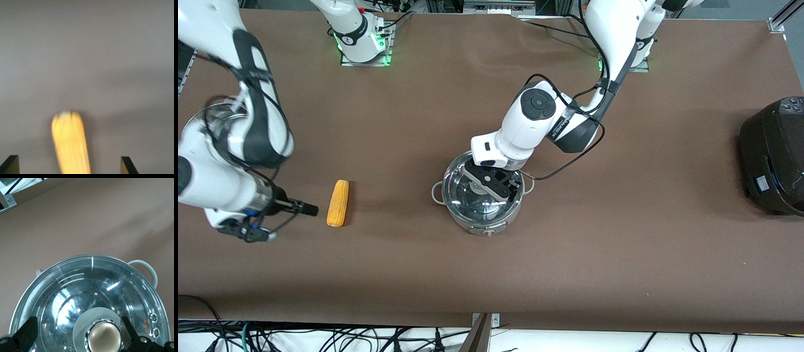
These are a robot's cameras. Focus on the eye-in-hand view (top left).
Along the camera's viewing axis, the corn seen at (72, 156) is 270 millimetres out.
